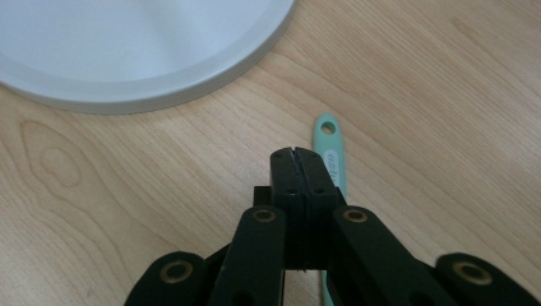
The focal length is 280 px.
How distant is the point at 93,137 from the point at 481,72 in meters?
0.222

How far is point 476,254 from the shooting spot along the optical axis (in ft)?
0.438

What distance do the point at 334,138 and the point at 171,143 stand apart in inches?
3.26

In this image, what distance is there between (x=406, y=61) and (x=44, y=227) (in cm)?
20.7

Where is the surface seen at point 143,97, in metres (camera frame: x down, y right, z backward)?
(-0.027, -0.062, -0.136)

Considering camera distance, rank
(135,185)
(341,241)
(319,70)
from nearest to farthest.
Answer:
(341,241) → (135,185) → (319,70)

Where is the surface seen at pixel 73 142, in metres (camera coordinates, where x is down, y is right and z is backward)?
(-0.005, -0.097, -0.136)

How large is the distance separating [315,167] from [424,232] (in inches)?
3.26

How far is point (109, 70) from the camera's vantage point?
0.140 metres

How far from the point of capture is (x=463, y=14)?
0.179 metres

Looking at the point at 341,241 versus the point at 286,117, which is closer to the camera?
the point at 341,241

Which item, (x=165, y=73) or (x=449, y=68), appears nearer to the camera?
(x=165, y=73)

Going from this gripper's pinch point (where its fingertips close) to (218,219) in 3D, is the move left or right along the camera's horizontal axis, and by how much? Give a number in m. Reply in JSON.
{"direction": "left", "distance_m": 0.033}

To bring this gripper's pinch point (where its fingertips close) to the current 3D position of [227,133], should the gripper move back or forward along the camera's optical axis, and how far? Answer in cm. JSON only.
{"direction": "forward", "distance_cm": 3.1}

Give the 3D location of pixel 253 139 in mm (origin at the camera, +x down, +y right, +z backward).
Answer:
(-7, -9, -143)

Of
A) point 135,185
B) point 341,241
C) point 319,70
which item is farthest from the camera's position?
point 319,70

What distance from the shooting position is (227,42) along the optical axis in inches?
5.87

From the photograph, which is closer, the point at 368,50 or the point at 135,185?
the point at 135,185

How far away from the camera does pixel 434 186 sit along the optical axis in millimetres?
142

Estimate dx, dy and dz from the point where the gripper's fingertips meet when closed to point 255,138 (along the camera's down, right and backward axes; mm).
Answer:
(-14, -16, -31)

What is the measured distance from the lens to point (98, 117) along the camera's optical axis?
0.463 feet

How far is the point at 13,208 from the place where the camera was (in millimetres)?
125

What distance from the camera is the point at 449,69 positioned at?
165 mm

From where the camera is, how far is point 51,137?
0.136 metres

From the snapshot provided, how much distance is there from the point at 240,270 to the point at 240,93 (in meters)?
0.113

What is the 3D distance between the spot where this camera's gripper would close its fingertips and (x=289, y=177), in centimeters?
2.7
